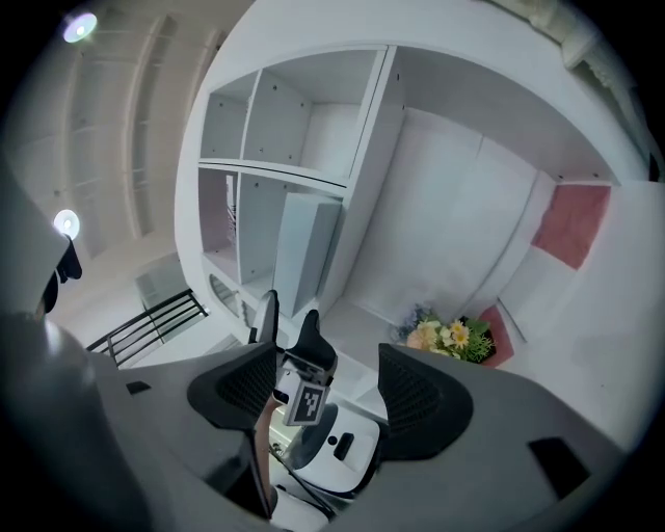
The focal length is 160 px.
How far away from the viewer does the spot at column 335, row 156 sit? Round it. Answer: About 19 in.
Depth estimate for the spot at column 251, row 171, please. Round it. Answer: Approximately 14 in.
Measure the spot at column 330, row 367 to the spot at column 204, row 314, straight line. Round it. Answer: The distance is about 110 in.
In this picture, how far from the camera is the spot at column 202, row 323? Round it. Answer: 71 in, roughly.
How far away does the spot at column 320, row 161 sit from the point where this was shot? Round it. Answer: Roughly 20 in from the viewpoint.
Which is farther out, the spot at column 346, row 243 or the spot at column 204, row 314? Answer: The spot at column 204, row 314 is the more distant one.
Camera-to-spot at column 330, row 367 range? Round it. Answer: Depth: 9 in.
